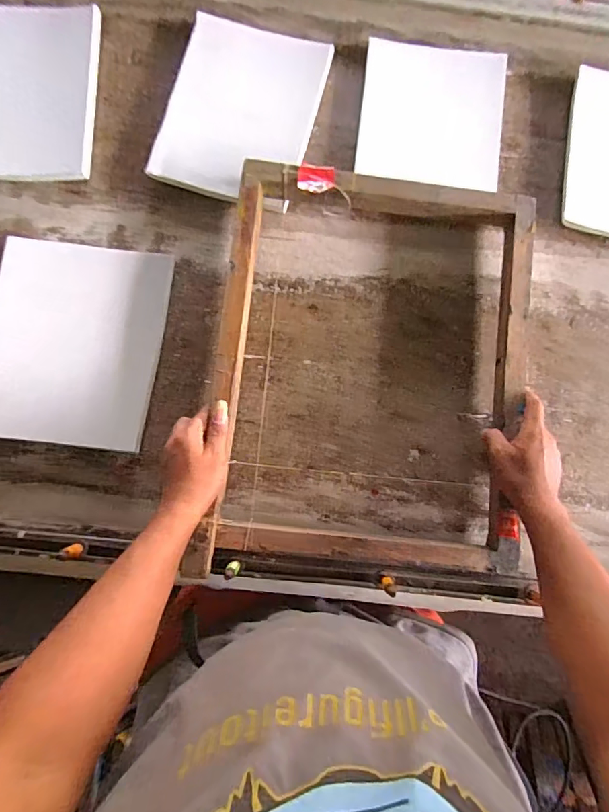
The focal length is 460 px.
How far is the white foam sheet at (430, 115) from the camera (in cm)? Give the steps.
Edges: (360, 107), (502, 124)
Actual size ≈ 21.4 cm
Apparent size = √((502 − 360)² + (124 − 107)²) = 143 px
Depth = focal length × actual size / apparent size = 460 × 21.4 / 143 = 68.8 cm
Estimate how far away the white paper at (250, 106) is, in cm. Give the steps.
Edges: (264, 30), (213, 197)
Actual size ≈ 25.5 cm
Apparent size = √((264 − 213)² + (197 − 30)²) = 175 px
Depth = focal length × actual size / apparent size = 460 × 25.5 / 175 = 67.0 cm
